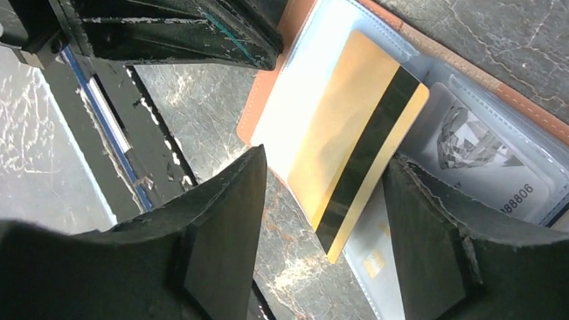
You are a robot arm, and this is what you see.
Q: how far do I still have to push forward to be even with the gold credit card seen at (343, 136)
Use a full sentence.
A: The approach-axis offset between the TCP and the gold credit card seen at (343, 136) is 0.4 in.
